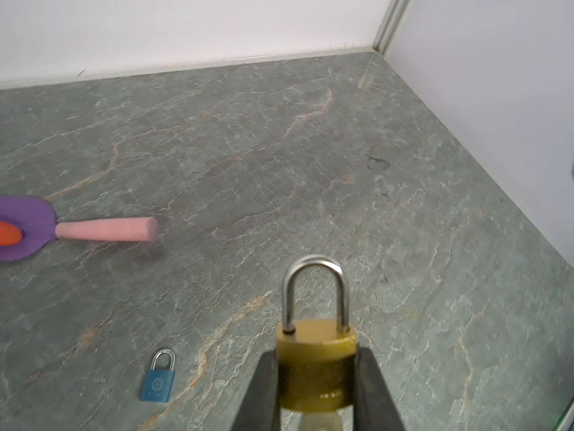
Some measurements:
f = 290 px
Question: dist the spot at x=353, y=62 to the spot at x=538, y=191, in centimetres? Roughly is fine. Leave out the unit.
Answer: 46

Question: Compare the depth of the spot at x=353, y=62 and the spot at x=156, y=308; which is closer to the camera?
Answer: spot at x=156, y=308

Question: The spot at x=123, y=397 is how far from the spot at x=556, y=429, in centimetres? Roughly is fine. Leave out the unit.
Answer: 49

